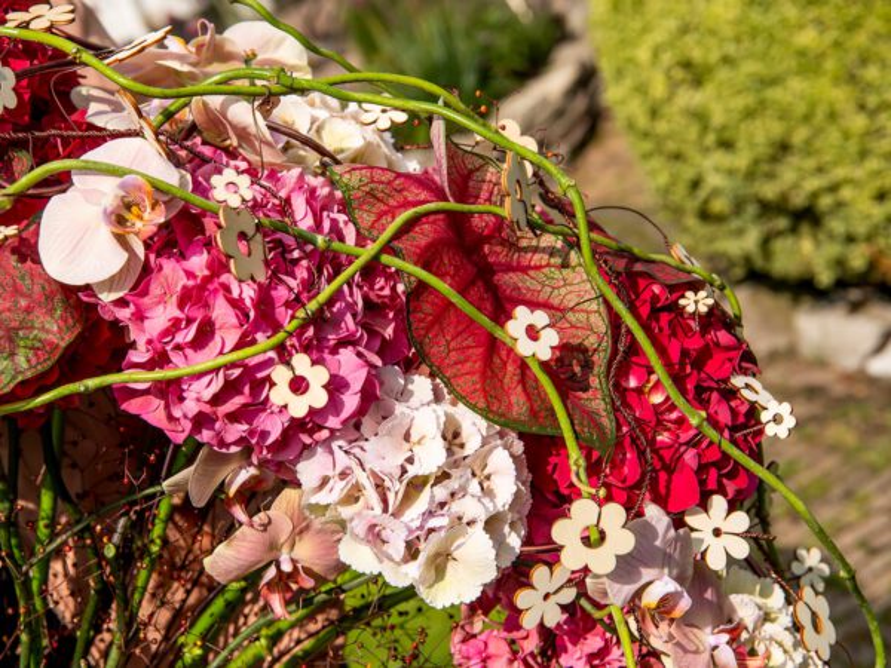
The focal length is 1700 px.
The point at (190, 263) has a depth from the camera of 100.7 centimetres.
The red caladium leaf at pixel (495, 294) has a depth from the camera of 104.7 centimetres.
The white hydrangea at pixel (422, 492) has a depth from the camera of 102.0 centimetres.
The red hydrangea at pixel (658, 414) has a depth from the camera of 106.2 centimetres.
